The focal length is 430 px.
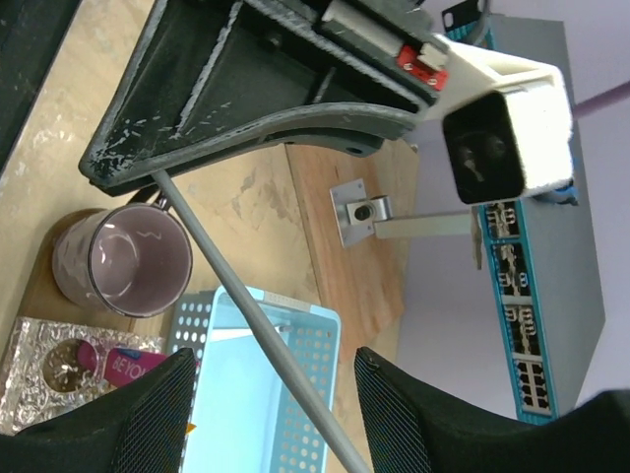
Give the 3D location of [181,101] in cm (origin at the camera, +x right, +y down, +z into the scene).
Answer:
(-4.8, -4.8, 15.0)

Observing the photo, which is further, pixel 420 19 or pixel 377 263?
pixel 377 263

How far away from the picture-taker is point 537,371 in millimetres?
469

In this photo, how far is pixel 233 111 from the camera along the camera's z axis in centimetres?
15.4

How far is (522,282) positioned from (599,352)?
328 mm

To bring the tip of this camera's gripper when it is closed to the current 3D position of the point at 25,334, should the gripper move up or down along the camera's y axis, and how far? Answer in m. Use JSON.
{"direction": "down", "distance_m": 0.029}

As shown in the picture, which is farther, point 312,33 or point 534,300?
point 534,300

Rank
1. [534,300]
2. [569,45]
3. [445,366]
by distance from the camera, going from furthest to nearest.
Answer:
[445,366], [569,45], [534,300]

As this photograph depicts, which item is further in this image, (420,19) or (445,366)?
(445,366)

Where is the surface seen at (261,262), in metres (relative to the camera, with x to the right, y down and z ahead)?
(-0.073, 0.035, 0.574)

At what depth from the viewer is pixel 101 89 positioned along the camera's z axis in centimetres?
42.0

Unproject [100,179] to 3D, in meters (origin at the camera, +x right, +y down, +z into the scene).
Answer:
(-0.075, -0.020, 0.144)

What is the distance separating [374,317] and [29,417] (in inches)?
22.64

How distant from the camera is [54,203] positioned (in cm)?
37.6

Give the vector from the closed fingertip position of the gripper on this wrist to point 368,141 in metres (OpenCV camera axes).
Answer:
(0.037, -0.079, 0.044)

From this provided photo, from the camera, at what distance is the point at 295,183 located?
2.087ft

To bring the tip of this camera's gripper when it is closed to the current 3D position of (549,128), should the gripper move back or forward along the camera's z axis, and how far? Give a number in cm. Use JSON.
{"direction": "forward", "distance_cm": 2.1}

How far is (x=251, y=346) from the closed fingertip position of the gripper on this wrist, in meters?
0.418

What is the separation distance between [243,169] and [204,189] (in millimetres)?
72

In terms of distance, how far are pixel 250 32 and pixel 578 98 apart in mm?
803

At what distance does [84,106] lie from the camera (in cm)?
40.5

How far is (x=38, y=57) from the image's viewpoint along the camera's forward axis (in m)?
0.386

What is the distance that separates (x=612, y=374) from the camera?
638mm

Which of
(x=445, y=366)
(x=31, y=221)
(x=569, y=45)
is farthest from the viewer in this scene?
(x=445, y=366)

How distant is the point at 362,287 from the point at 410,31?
609 millimetres

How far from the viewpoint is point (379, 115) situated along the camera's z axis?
0.156 meters

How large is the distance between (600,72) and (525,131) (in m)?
0.708
